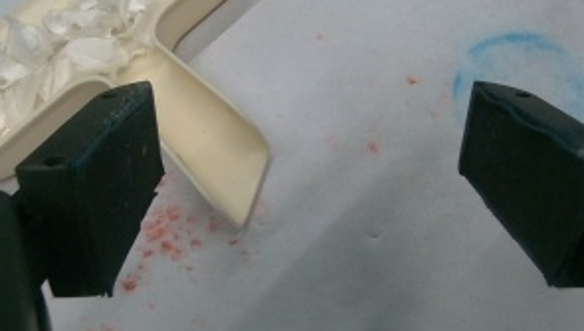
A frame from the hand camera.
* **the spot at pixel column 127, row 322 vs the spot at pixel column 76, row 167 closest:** spot at pixel column 76, row 167
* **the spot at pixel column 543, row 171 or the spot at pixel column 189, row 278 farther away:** spot at pixel column 189, row 278
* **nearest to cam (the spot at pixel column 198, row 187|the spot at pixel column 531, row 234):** spot at pixel column 531, row 234
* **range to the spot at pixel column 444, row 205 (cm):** 13.2
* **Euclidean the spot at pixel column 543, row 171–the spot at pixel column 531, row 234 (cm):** 1.3
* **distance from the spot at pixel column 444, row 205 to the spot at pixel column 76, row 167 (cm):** 10.3
